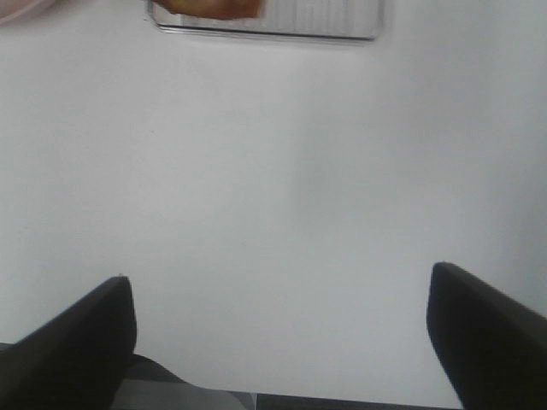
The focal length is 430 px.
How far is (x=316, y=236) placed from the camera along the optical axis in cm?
30.3

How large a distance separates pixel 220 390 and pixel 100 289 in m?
0.251

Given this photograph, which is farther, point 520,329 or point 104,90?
point 104,90

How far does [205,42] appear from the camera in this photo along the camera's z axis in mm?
288

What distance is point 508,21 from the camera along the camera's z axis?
0.282 meters

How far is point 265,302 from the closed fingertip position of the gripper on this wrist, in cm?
19.7

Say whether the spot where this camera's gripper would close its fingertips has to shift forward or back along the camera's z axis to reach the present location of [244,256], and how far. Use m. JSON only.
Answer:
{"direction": "forward", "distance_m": 0.186}

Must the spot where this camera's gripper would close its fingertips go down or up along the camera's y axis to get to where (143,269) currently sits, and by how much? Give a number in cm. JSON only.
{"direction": "down", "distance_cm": 2.6}

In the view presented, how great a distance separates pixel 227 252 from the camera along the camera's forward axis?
306 mm

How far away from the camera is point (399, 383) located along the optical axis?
0.318 metres

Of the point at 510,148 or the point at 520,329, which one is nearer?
the point at 520,329

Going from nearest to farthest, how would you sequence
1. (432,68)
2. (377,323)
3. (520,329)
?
(520,329) < (432,68) < (377,323)

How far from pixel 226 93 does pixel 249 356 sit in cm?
19.1

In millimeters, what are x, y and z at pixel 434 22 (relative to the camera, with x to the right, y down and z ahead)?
(106, -110, 283)

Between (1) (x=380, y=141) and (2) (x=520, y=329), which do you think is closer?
(2) (x=520, y=329)

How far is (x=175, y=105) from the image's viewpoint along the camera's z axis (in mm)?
294

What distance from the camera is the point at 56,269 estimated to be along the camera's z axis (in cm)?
31.1

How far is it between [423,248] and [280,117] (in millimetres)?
136

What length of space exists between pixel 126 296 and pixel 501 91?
27.4cm

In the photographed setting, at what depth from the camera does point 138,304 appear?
0.313m

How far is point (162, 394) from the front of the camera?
0.322 meters

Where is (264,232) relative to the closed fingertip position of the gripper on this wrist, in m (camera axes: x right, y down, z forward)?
(-0.007, -0.001, 0.184)

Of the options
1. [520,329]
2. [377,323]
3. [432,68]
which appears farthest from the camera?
[377,323]

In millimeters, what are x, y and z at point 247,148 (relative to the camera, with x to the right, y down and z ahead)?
(-18, -29, 296)

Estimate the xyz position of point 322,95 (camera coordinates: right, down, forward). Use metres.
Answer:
(0.033, -0.064, 0.291)

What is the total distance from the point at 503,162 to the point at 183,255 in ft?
0.759

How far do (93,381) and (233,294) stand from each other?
21.9 centimetres
